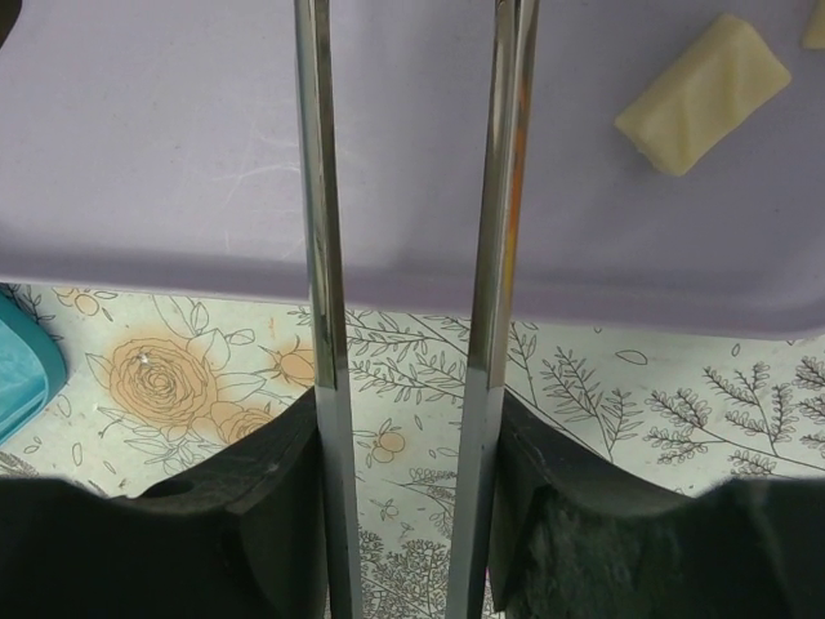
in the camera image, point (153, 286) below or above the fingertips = above
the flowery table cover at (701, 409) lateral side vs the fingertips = right
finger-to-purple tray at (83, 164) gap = 0.12 meters
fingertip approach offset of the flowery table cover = 0.02 meters
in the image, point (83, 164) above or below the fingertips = above
